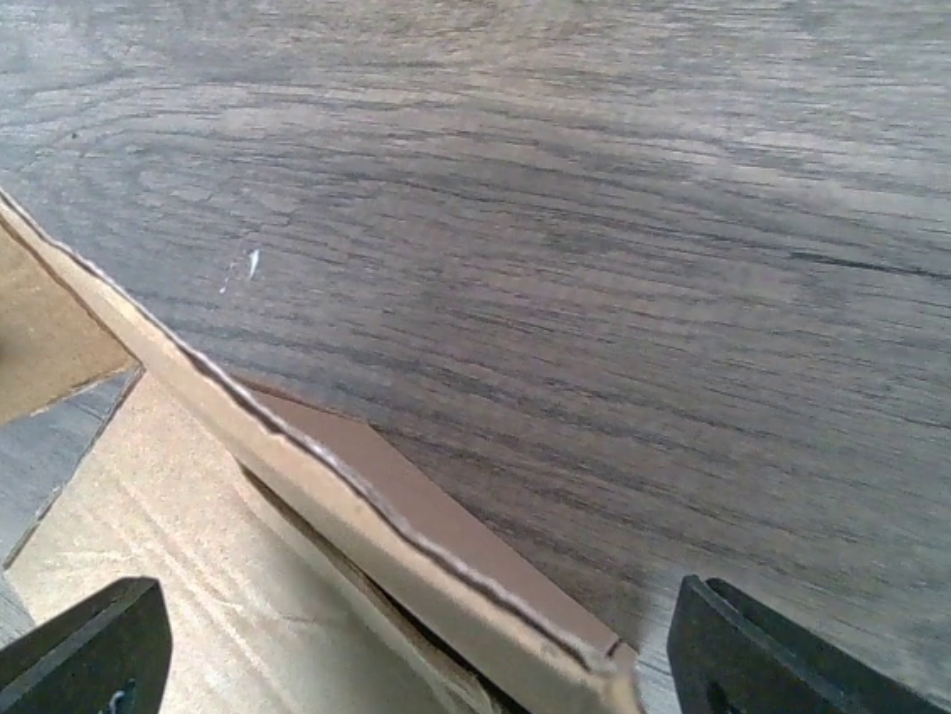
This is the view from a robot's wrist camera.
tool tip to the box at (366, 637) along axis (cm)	0.8
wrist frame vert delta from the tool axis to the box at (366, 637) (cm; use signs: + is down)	+1.2
